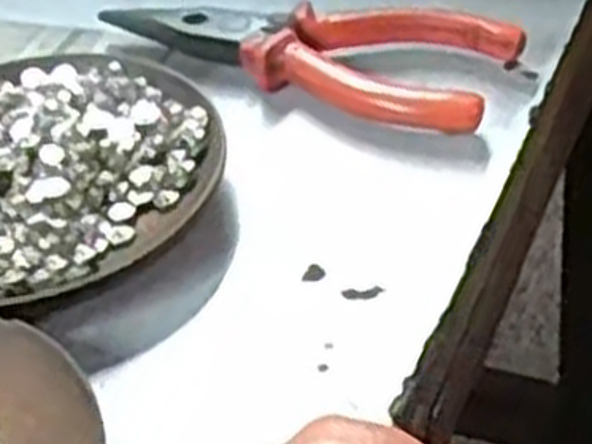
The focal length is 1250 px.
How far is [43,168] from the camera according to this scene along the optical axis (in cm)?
35.8

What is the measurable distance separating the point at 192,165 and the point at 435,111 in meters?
0.077

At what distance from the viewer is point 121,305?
0.339 meters

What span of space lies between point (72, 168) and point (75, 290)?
0.044 meters

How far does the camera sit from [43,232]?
1.129ft

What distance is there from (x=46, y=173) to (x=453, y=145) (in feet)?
0.398

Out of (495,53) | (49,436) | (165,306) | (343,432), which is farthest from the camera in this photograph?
(495,53)

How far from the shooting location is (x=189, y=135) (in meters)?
0.373

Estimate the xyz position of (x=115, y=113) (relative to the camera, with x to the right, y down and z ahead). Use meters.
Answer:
(-0.054, -0.033, 0.378)

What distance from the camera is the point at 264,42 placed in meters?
0.407

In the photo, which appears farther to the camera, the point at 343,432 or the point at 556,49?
the point at 556,49

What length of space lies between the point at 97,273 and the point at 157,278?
0.056ft

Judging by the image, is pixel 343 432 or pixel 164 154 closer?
pixel 343 432

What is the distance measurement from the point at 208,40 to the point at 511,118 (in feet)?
0.353

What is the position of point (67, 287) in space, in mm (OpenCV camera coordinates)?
(-60, 17, 332)

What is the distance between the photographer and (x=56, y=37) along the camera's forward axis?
1.493ft

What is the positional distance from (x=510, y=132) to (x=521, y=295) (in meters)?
0.877

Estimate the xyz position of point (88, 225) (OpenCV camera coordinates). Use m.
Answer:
(-0.058, 0.001, 0.351)

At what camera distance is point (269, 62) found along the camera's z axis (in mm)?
403

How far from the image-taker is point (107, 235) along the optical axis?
1.146 feet

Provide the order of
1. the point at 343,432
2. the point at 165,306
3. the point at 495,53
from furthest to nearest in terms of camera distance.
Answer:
the point at 495,53 > the point at 165,306 > the point at 343,432

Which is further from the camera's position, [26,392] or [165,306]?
[165,306]

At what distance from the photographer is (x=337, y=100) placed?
0.395 m
